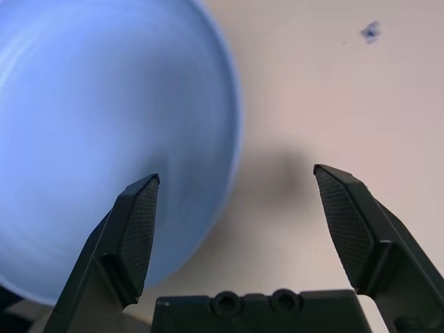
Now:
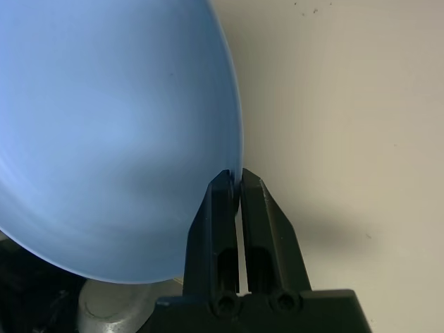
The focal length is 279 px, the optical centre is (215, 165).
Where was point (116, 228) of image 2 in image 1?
[63, 255]
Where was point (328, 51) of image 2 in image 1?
[252, 91]
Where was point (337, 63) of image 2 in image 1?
[259, 101]
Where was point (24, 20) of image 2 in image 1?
out of view
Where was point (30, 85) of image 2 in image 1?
out of view
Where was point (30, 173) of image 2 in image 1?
out of view
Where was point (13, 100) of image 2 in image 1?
out of view
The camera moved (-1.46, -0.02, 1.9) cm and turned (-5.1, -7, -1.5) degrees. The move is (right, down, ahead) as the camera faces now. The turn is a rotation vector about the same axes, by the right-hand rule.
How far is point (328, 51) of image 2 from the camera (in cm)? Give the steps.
Same point in image 1: (252, 91)
Lens distortion: small
With the camera's turn undone = (252, 91) rotated by (5.1, 7, 1.5) degrees = (291, 63)
Disparity in x = 291 - 328 = -37 px
Pixels from centre = 291 - 215 = 76 px
Depth = (focal length × move right - pixels from centre × move ahead) / disparity = (279 × (-1.46) - 76 × 1.9) / (-37) = (-407.34 - 144.4) / (-37) = -551.74 / (-37) = 14.9 cm
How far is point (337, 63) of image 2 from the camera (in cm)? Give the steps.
Same point in image 1: (259, 101)
Lens distortion: small
With the camera's turn undone = (259, 101) rotated by (5.1, 7, 1.5) degrees = (299, 74)
Disparity in x = 299 - 337 = -38 px
Pixels from centre = 299 - 215 = 84 px
Depth = (focal length × move right - pixels from centre × move ahead) / disparity = (279 × (-1.46) - 84 × 1.9) / (-38) = (-407.34 - 159.6) / (-38) = -566.94 / (-38) = 14.9 cm
